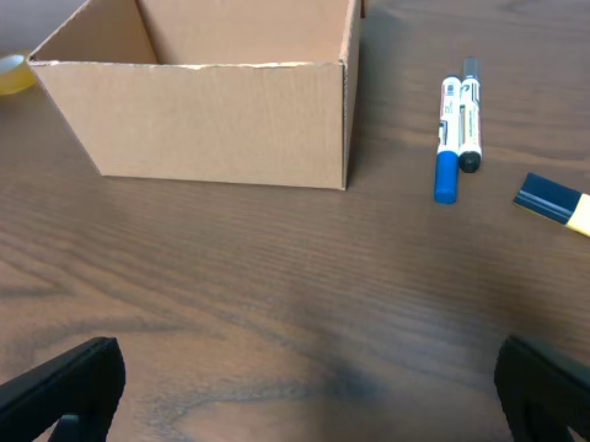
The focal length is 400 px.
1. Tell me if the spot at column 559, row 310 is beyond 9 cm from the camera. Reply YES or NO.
YES.
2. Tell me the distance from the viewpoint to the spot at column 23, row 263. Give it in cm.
26.8 cm, roughly.
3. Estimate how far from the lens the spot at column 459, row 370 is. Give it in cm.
That's 20.0 cm.
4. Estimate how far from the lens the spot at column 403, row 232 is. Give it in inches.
The depth is 10.1 in.
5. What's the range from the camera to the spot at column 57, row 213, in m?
Roughly 0.295 m from the viewpoint.
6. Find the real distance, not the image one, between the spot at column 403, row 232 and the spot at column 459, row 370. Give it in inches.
Just about 3.5 in.
